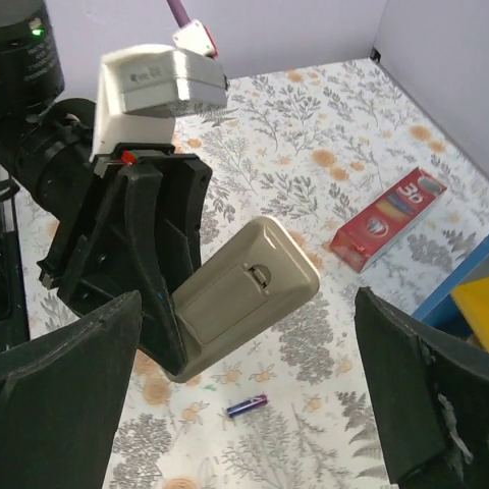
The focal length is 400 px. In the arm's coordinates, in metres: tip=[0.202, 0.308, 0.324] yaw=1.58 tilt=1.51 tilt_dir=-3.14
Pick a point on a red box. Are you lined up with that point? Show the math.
Red box: at (389, 219)
Spot straight below the gripper: (228, 451)
Offset right in the image ≈ 0.205 m
Offset up in the image ≈ 0.277 m
Image right, in the arm's axes = (cos(yaw), sin(yaw)) = (cos(1.58), sin(1.58)) = (-0.009, 1.000)
Image up, in the arm's axes = (-sin(yaw), cos(yaw)) = (-1.000, -0.009)
Move = offset right × image right + offset up × image up = 0.205 × (-0.009, 1.000) + 0.277 × (-1.000, -0.009) = (-0.279, 0.203) m
Goal = tip + move = (0.202, 0.308) + (-0.279, 0.203) = (-0.077, 0.511) m
Distance to move = √((-0.279)² + 0.203²) = 0.345 m
Lined up (within 0.02 m)? 0.345 ≥ 0.02, so no
